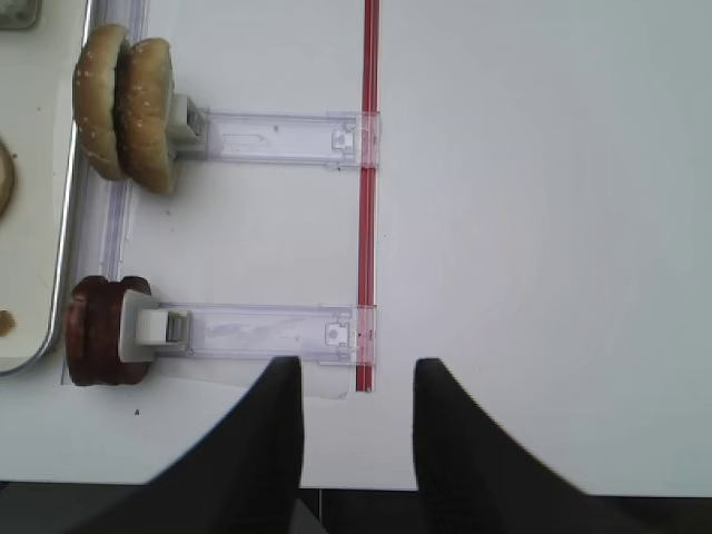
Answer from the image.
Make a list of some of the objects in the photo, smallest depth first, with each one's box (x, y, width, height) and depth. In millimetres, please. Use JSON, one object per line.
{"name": "brown round food", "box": [73, 24, 57, 156], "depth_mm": 274}
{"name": "brown round food", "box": [118, 38, 57, 157], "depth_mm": 289}
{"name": "brown round food", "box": [65, 276, 85, 110], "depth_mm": 289}
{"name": "brown round food", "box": [0, 310, 16, 27], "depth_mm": 341}
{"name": "clear plastic rail", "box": [119, 291, 257, 74], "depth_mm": 348}
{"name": "brown round food", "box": [0, 141, 16, 74], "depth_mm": 351}
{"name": "red strip", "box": [356, 0, 23, 392], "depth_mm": 364}
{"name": "clear plastic rail", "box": [169, 95, 210, 73], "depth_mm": 372}
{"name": "white metal tray", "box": [0, 0, 90, 375], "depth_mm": 372}

